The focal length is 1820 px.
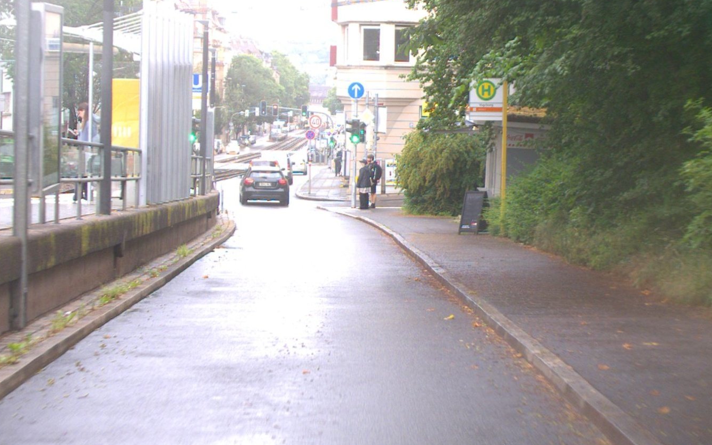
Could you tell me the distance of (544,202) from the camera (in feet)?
116

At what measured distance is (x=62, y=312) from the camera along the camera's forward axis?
17370 mm

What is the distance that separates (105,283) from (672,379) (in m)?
9.81

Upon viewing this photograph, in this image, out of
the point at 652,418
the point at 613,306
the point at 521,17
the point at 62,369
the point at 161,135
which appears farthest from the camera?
the point at 161,135

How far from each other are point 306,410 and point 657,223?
14.6 meters

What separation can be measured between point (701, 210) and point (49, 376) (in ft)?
34.2

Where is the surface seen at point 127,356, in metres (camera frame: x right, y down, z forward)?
(-1.85, 1.07, 14.77)

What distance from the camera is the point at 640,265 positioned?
79.0 ft

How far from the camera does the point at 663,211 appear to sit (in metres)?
25.4

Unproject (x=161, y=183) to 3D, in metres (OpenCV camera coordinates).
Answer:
(-3.00, -0.60, 28.19)

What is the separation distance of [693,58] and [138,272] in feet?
25.5

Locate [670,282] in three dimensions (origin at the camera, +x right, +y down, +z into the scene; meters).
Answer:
(3.71, 0.71, 21.46)

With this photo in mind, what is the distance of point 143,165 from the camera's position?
25810mm

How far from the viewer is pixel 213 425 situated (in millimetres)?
10919

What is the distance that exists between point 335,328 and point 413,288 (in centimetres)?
599

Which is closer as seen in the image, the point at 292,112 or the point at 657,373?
the point at 657,373

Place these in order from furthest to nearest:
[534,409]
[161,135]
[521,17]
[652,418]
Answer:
[161,135] > [521,17] > [534,409] > [652,418]

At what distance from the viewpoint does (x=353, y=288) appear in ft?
76.6

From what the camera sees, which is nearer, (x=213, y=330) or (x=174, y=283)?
(x=213, y=330)

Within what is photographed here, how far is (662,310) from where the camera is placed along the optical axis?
723 inches

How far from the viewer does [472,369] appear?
45.8ft

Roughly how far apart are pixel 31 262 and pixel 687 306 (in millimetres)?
7380

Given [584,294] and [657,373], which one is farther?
[584,294]
